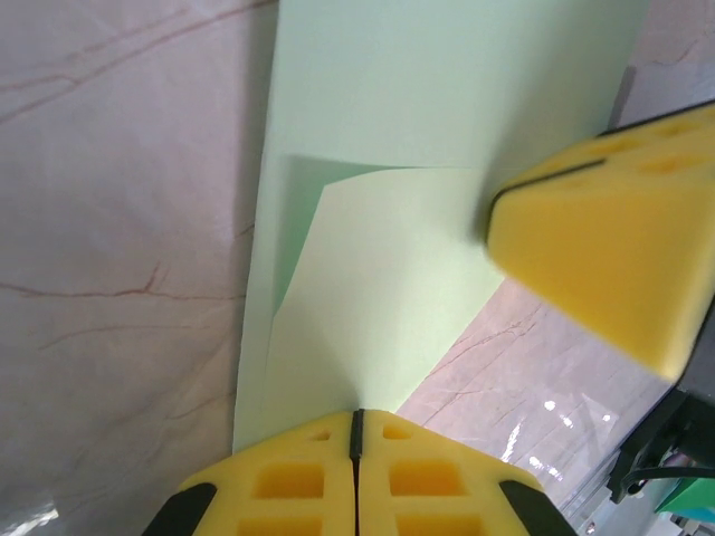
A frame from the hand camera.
the surface at column 399, row 72 distance from lens ... 66 millimeters.
the surface at column 646, row 501 z distance from camera ... 537 millimeters.
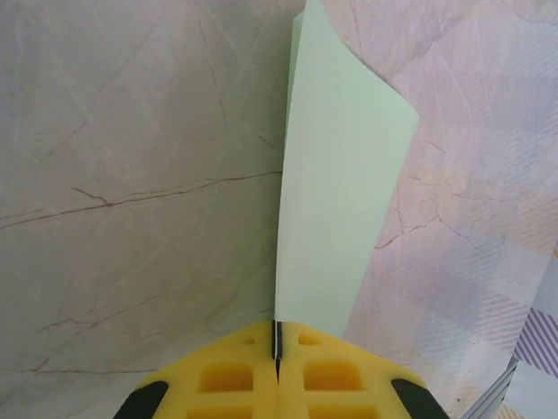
the surface at column 154, row 284 distance from lens ... 89 millimeters.
the surface at column 121, row 315 z distance from camera ... 86 millimeters.
